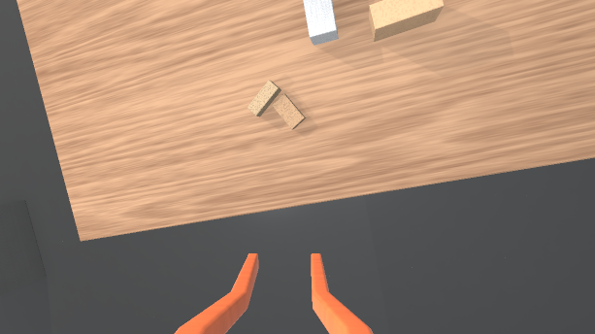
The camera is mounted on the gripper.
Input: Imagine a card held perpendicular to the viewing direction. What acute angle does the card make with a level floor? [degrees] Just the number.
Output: 14
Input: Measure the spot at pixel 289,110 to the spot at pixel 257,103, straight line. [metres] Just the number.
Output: 0.052
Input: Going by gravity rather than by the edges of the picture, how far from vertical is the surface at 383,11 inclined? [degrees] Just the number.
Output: 90
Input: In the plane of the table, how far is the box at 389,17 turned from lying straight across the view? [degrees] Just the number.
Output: 15
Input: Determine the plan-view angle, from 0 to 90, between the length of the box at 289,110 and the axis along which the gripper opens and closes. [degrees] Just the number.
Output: 49
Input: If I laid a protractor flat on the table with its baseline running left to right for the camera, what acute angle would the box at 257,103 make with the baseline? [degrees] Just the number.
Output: 48
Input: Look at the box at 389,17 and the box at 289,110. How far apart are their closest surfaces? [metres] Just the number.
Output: 0.150
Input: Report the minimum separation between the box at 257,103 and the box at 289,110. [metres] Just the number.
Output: 0.006
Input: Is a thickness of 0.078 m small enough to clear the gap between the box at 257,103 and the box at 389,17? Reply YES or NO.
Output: YES
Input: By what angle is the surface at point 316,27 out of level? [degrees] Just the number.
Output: 0
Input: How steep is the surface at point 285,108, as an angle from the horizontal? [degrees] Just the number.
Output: 0
